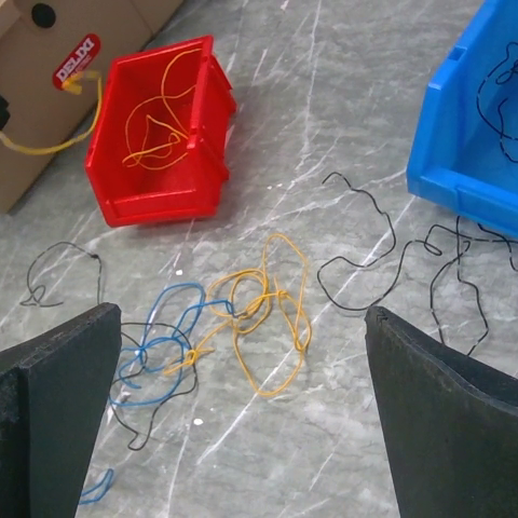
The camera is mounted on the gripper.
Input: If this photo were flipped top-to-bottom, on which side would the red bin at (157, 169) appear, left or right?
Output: left
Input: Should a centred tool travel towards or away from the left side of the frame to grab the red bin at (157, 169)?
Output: towards
